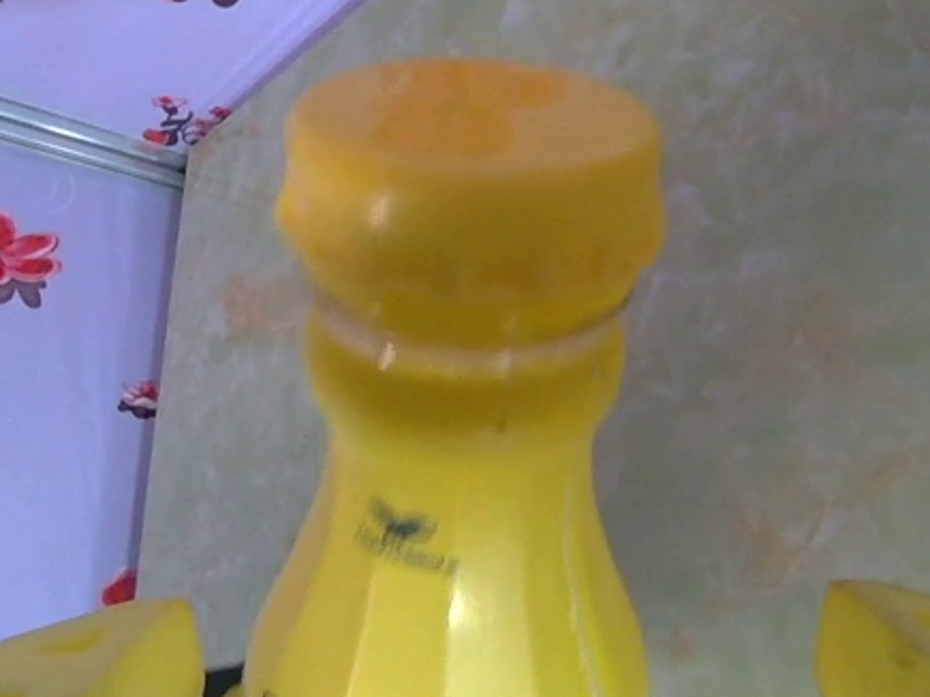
Question: sideways move needed to align with the bottle?
Answer: Left by 0.7 cm

Question: Along the approach direction, how far must the gripper still advance to reach the bottle?
Answer: 0.7 cm

